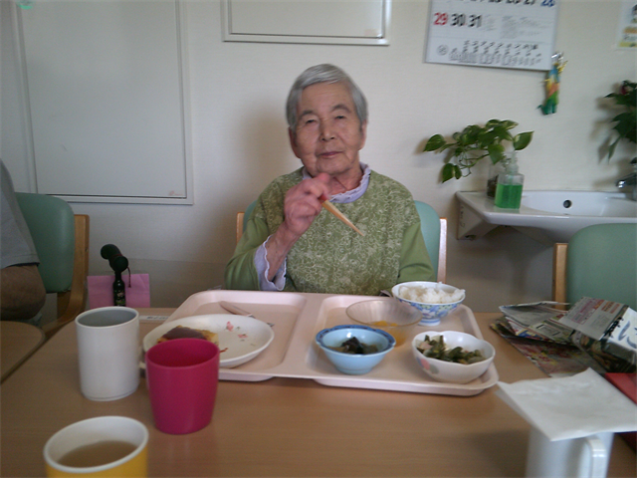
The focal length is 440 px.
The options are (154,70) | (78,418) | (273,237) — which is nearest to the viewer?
(78,418)

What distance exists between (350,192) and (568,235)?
0.97 meters

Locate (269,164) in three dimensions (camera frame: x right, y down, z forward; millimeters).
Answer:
(-243, -366, 2191)

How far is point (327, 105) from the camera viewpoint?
4.44 ft

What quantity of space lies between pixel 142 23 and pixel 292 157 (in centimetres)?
91

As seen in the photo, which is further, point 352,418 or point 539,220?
point 539,220

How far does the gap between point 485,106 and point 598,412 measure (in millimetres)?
1878

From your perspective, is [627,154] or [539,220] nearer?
[539,220]

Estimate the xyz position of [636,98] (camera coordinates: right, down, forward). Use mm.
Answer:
(1431, -634, 1997)

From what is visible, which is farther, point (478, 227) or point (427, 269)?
point (478, 227)

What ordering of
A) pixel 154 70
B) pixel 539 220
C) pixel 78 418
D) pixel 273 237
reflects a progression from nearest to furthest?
pixel 78 418 → pixel 273 237 → pixel 539 220 → pixel 154 70

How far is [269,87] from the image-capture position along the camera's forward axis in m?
2.10

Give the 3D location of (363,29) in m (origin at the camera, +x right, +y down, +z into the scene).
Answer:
(0.21, -0.96, 2.03)

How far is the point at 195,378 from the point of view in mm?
572

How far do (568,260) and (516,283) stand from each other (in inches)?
44.8

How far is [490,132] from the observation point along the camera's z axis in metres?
1.95

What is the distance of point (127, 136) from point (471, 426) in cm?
204

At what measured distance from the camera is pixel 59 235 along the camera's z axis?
5.08 feet

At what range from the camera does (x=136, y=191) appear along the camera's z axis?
7.25 ft

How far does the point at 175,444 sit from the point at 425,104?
1906 millimetres

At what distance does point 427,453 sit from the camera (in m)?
0.58

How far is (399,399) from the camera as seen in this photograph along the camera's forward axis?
2.30 feet

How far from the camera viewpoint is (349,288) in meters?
1.36
